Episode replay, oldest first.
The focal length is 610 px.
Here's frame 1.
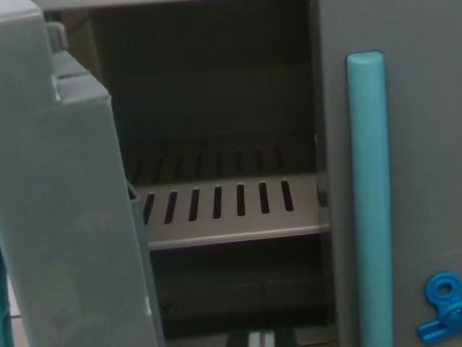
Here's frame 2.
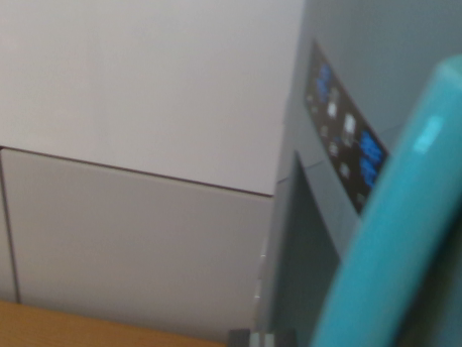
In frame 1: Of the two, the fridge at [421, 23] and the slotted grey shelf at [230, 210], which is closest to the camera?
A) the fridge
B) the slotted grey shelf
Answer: A
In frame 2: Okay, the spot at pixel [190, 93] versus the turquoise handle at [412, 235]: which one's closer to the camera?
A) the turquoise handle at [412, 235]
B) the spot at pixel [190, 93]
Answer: A
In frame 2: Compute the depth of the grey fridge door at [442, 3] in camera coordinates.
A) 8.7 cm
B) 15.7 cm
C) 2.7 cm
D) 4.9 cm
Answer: B
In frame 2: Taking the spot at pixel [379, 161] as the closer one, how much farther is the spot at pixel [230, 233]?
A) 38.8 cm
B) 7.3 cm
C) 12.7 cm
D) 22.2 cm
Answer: A
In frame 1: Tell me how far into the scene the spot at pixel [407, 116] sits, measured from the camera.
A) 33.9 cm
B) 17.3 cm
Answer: A
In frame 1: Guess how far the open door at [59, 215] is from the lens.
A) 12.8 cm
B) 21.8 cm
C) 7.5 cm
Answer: B
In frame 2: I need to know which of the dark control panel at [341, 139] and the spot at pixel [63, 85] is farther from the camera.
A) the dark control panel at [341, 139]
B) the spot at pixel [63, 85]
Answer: B
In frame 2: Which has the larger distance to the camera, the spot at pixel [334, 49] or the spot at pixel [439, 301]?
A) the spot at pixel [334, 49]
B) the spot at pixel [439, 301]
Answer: A
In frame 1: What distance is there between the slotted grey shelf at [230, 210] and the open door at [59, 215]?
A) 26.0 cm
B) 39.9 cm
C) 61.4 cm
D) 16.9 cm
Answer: A
